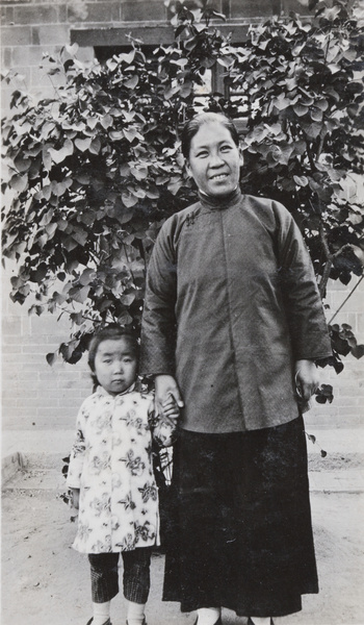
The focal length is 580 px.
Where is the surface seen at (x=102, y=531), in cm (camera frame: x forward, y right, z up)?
(206, -28, -78)

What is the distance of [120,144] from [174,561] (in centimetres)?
175

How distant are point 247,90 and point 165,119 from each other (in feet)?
1.33

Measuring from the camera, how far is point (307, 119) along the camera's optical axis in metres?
2.41

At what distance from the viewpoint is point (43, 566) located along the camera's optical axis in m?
2.81

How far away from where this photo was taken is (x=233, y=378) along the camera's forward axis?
2.00 m

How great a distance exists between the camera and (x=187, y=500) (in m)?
2.11

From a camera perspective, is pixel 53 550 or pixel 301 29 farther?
pixel 53 550

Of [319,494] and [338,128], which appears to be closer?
[338,128]

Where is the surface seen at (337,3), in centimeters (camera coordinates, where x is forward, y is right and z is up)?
(245, 66, 131)

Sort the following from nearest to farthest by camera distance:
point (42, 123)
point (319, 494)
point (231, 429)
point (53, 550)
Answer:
point (231, 429) → point (42, 123) → point (53, 550) → point (319, 494)

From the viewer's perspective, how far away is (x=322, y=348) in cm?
204

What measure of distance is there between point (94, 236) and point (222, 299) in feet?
2.87

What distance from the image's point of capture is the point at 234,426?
6.55 feet

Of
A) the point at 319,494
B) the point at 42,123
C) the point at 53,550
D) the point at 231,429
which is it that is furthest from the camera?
the point at 319,494

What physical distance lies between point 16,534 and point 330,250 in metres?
2.28

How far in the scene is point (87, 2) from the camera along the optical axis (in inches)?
151

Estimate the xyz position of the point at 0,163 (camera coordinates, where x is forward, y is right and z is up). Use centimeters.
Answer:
(249, -78, 64)

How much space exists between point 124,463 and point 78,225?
1039 mm

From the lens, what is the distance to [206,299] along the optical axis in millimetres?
2043

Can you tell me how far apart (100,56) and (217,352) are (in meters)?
2.91

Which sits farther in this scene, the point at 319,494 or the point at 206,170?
the point at 319,494

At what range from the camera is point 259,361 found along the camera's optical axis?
1.99 m
